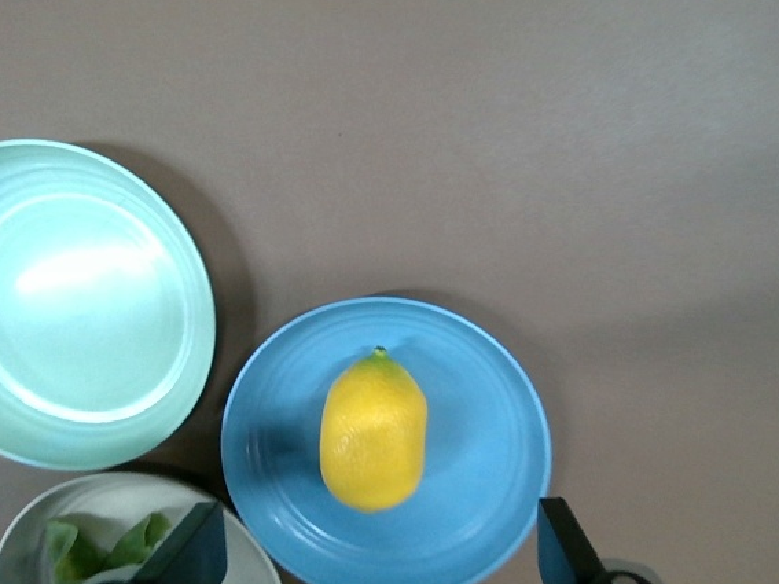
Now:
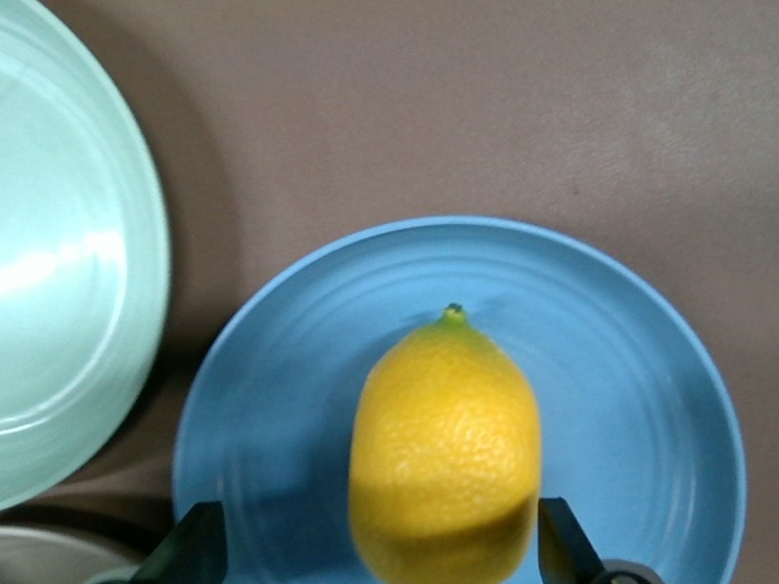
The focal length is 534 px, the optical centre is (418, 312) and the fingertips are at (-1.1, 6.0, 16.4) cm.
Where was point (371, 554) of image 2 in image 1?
[329, 482]
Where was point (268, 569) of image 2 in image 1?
[275, 495]
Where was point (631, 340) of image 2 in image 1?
[489, 362]
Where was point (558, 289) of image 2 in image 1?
[444, 333]
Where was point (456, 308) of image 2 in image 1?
[380, 348]
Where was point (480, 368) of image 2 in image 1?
[387, 386]
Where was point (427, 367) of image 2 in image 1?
[360, 386]
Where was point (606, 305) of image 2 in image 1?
[475, 343]
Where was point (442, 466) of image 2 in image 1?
[365, 439]
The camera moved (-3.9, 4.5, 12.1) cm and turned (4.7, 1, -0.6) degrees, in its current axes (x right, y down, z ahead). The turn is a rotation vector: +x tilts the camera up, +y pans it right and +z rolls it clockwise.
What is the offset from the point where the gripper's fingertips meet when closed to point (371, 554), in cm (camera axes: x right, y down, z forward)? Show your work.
Match in image 1: (329, 482)
Lens distortion: small
Corrected for the turn = (329, 482) rotated by (-4.7, -1, 0.6) degrees = (314, 531)
Parallax in x = 314 − 371 = -57 px
Pixels from centre = 314 − 418 = -104 px
Depth = (focal length × move right − pixels from centre × move ahead) / parallax = (534 × (-3.9) − (-104) × 12.1) / (-57) = (-2082.6 − (-1258.4)) / (-57) = -824.2 / (-57) = 14.5 cm
Right of the camera = (x − centre x) × depth / focal length = (371 − 418) × 14.5 / 534 = -1.3 cm
Down from the camera = (y − centre y) × depth / focal length = (554 − 312) × 14.5 / 534 = 6.6 cm
Offset = (right, down, depth) − fingertips = (-1.3, 6.6, 14.5) − (-1.1, 6.0, 16.4) = (-0.2, 0.6, -1.9) cm
Between the fingers? yes
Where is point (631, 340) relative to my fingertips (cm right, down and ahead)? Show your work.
Match in image 1: (489, 362)
Lens distortion: small
Corrected for the turn = (489, 362) rotated by (-4.7, -1, 0.6) degrees = (480, 407)
Parallax in x = 480 − 631 = -151 px
Pixels from centre = 480 − 418 = 62 px
Depth = (focal length × move right − pixels from centre × move ahead) / parallax = (534 × (-3.9) − 62 × 12.1) / (-151) = (-2082.6 − 750.2) / (-151) = -2832.8 / (-151) = 18.8 cm
Right of the camera = (x − centre x) × depth / focal length = (631 − 418) × 18.8 / 534 = 7.5 cm
Down from the camera = (y − centre y) × depth / focal length = (340 − 312) × 18.8 / 534 = 1.0 cm
Offset = (right, down, depth) − fingertips = (7.5, 1.0, 18.8) − (-1.1, 6.0, 16.4) = (8.6, -5.0, 2.4) cm
Between the fingers? no
